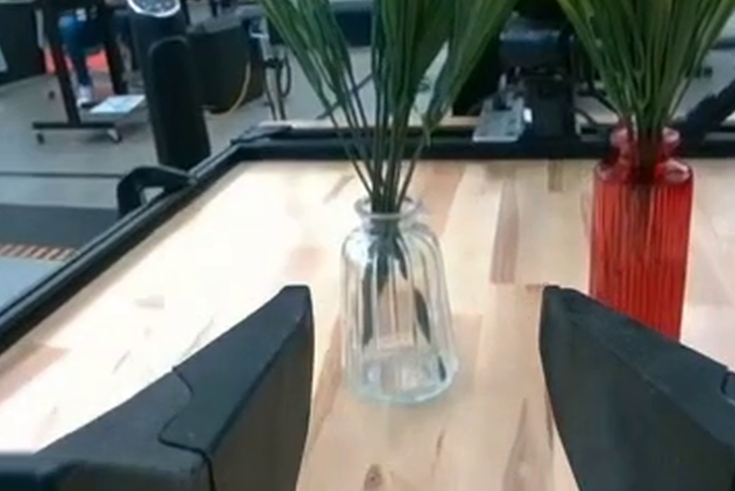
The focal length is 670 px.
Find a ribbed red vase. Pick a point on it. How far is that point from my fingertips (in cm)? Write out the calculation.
Where the fingertips would meet: pixel (430, 314), depth ~ 11.0 cm
Ribbed red vase: pixel (640, 228), depth ~ 36.0 cm
Ahead = object depth - fingertip depth = 36.0 - 11.0 = 25.0 cm
Right of the fingertips ~ 13.6 cm
Down from the fingertips ~ -0.2 cm
Distance = sqrt(ahead**2 + right**2 + down**2) = sqrt(25.0**2 + 13.6**2 + (-0.2)**2) = 28.5 cm
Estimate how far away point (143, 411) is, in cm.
6.5
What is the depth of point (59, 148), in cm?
408.9
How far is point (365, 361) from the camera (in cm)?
34.8
